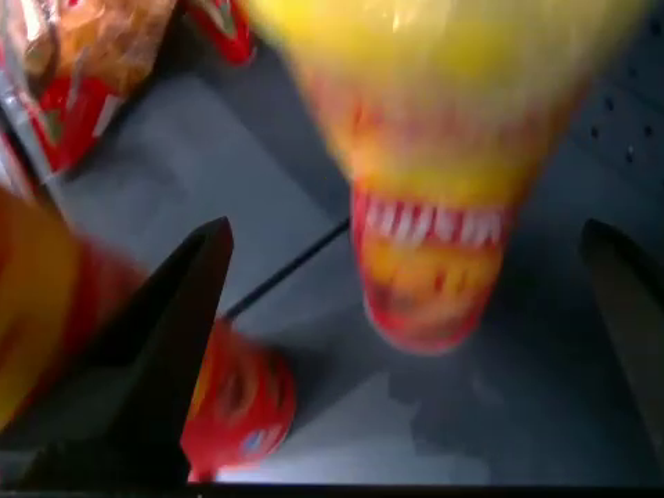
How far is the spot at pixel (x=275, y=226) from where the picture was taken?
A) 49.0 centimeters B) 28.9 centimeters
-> B
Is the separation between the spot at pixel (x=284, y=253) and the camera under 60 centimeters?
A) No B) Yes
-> B
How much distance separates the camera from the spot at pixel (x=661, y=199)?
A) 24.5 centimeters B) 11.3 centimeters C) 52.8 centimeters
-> A
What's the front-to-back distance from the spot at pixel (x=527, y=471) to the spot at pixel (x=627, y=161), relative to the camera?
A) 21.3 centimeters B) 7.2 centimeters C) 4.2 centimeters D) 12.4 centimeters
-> C
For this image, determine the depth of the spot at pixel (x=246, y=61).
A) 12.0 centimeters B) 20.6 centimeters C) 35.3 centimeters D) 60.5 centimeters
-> C
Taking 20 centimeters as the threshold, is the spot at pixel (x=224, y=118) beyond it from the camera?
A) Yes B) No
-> A
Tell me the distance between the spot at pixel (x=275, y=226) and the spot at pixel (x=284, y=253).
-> 2.0 centimeters
